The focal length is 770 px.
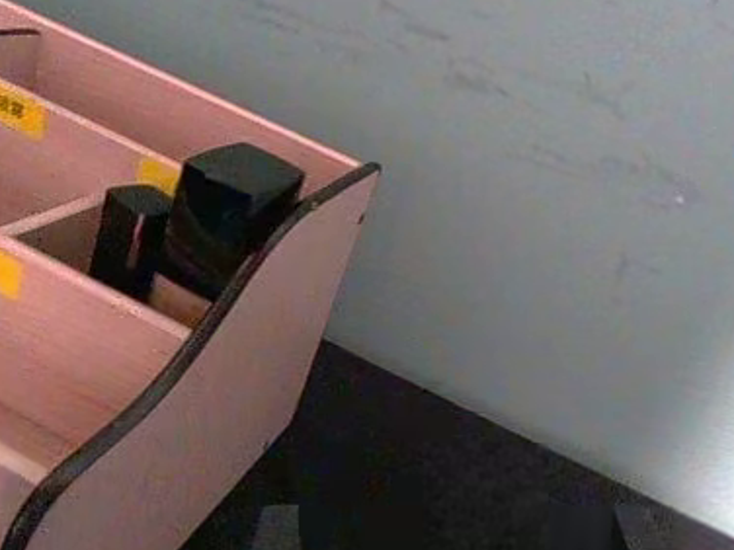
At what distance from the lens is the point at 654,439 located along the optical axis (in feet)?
1.384

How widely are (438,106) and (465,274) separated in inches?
3.66

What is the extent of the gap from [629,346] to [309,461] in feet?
0.597

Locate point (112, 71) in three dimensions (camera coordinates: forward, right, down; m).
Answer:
(0.340, -0.109, -0.088)

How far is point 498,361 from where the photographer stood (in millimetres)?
437

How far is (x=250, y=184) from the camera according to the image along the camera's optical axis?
0.237 metres

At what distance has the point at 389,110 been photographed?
0.407 m

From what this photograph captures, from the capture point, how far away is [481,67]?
38.4 cm

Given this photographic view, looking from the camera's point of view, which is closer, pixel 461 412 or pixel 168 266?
pixel 168 266

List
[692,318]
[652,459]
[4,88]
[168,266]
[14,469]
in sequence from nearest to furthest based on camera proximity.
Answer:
[14,469] < [168,266] < [4,88] < [692,318] < [652,459]

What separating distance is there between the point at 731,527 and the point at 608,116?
246 mm

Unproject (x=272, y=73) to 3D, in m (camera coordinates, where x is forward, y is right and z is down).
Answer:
(0.423, -0.051, -0.110)

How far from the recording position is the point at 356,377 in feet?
1.413

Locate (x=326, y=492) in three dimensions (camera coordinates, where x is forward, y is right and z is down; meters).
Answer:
(0.347, -0.018, 0.098)

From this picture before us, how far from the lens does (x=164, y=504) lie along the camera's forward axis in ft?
0.841

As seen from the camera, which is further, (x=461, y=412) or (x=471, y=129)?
(x=461, y=412)

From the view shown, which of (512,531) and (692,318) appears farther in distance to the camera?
(692,318)

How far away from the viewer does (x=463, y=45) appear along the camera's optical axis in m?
0.383

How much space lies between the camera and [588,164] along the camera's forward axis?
0.382m

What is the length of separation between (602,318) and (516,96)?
5.00 inches

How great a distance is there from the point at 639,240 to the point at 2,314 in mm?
291

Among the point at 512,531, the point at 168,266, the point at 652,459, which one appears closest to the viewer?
the point at 168,266

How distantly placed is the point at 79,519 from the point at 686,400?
1.063 ft
